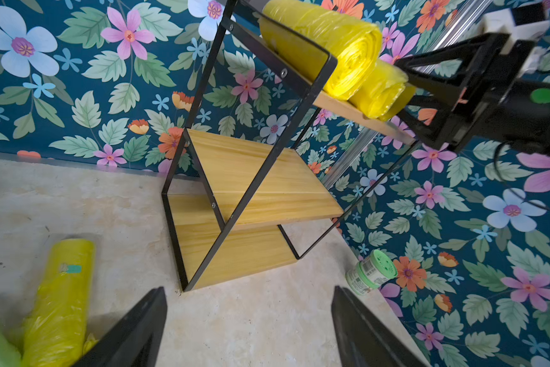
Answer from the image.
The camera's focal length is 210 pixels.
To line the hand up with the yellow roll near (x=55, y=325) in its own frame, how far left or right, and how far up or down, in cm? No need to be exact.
Left by 21 cm, then down by 15 cm.
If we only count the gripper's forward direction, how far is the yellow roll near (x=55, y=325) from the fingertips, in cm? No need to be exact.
Roughly 8 cm.
